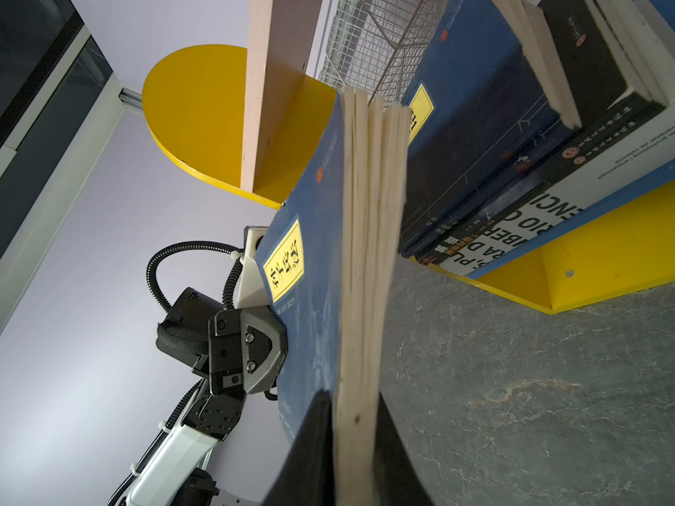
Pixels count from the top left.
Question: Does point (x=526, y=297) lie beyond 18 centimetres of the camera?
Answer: yes

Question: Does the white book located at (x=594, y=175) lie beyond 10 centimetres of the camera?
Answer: yes

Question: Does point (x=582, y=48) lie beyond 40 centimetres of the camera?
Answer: no

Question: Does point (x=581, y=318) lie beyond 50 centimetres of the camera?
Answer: no

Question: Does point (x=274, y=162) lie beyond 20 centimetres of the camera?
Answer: yes

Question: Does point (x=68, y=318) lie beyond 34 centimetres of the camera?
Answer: yes

